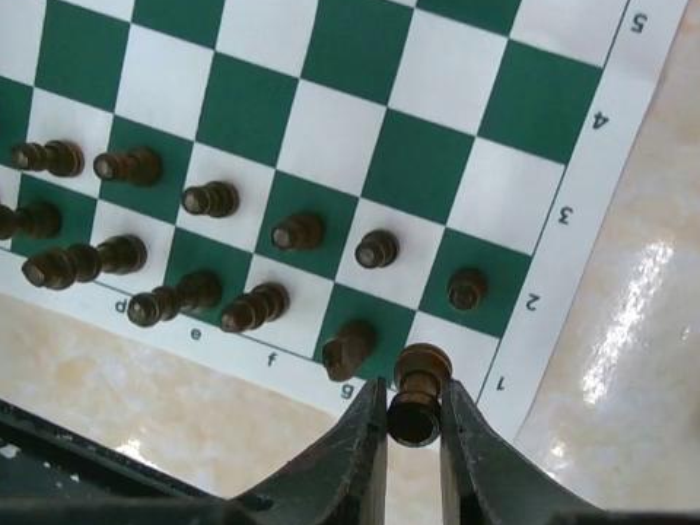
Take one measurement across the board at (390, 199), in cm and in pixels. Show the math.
Physical span ~ 26.4 cm
Opposite edges: (2, 199), (610, 199)
Span in pixels = 610 - 2 = 608 px
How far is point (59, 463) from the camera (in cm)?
28.1
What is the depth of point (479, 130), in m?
0.22
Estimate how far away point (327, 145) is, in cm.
23.1
